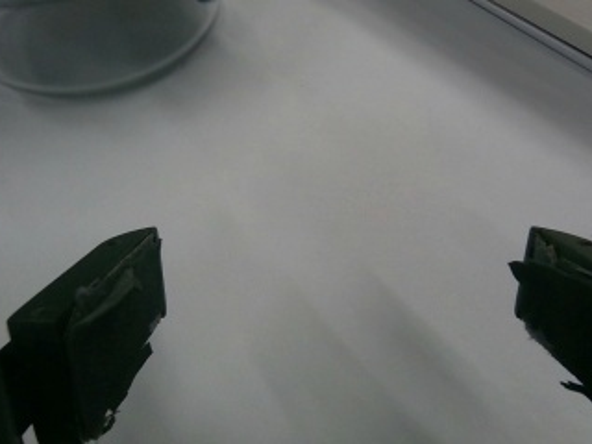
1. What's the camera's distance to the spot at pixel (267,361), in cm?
12.7
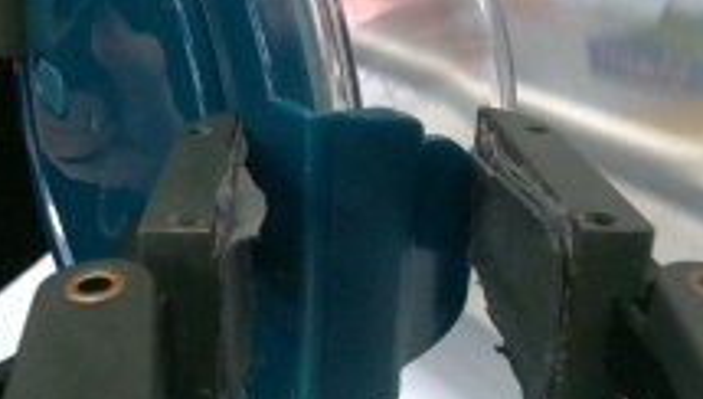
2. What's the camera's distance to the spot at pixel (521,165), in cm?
8.8
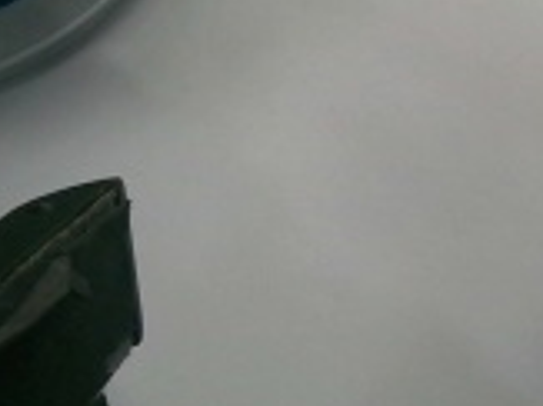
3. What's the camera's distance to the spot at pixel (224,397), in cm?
14.0
